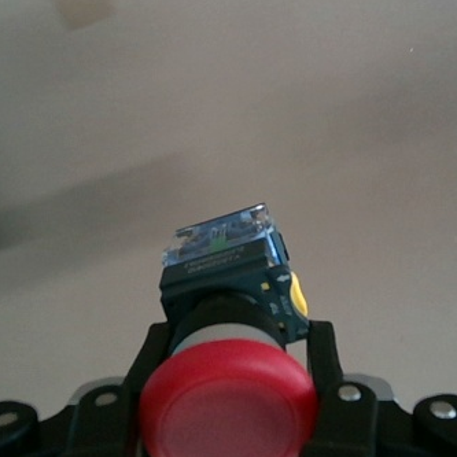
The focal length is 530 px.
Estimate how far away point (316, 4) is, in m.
0.271
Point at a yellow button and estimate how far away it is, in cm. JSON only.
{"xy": [297, 297], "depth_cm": 15.3}
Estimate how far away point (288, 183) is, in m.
0.303
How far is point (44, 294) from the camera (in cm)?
29.6
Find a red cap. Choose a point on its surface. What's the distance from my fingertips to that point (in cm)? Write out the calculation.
Where the fingertips would meet: at (242, 352), depth ≈ 16.4 cm
Red cap: at (231, 405), depth ≈ 11.0 cm
Forward = object depth − fingertip depth = 11.0 − 16.4 = -5.4 cm
Right of the fingertips ≈ 0.1 cm
Down from the fingertips ≈ -0.9 cm
Distance = √(forward² + right² + down²) = √((-5.4)² + 0.1² + (-0.9)²) = 5.5 cm
